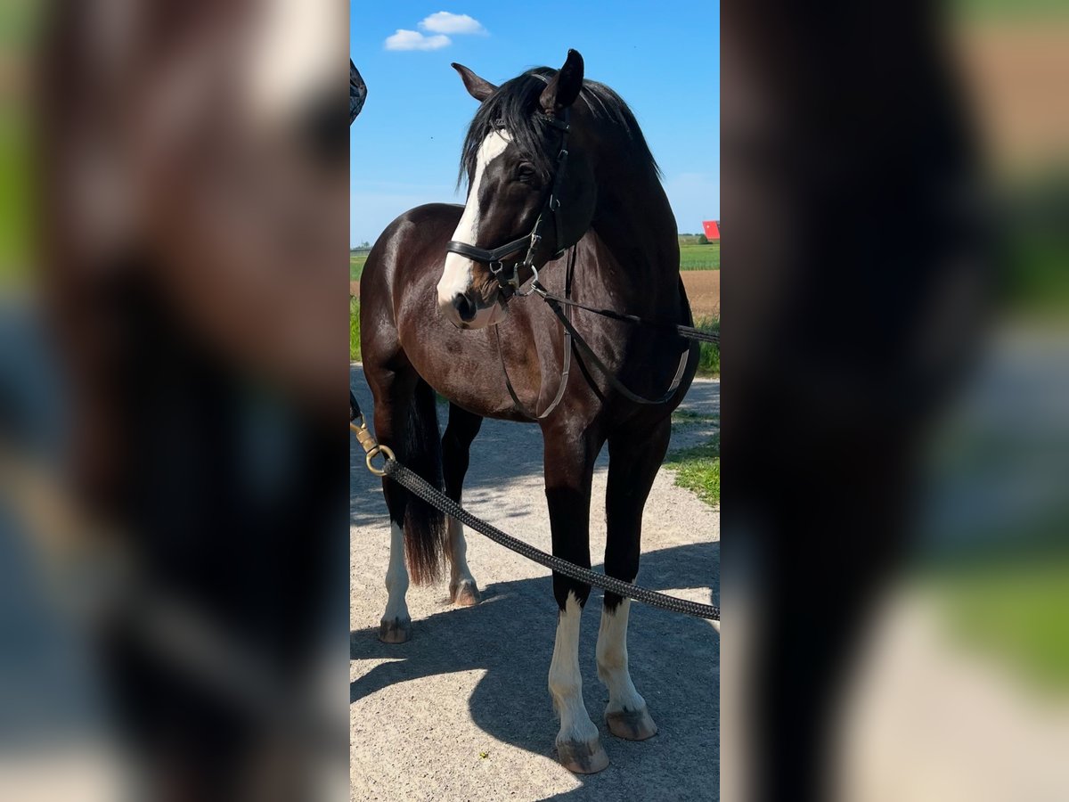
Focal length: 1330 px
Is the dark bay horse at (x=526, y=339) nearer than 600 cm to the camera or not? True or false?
true
